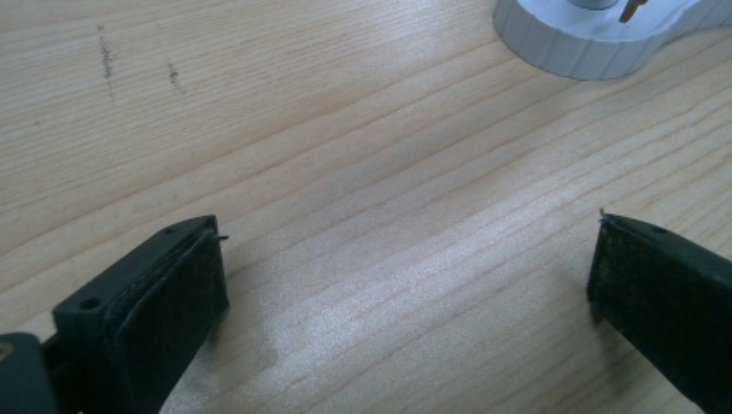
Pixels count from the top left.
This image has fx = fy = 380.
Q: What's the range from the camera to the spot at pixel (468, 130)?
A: 0.119 m
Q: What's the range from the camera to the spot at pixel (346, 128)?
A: 0.120 m
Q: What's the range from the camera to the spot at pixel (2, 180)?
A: 0.112 m
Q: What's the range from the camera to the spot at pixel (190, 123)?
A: 0.122 m
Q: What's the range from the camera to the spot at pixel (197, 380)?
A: 0.087 m
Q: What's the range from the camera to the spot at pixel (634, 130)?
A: 0.119 m
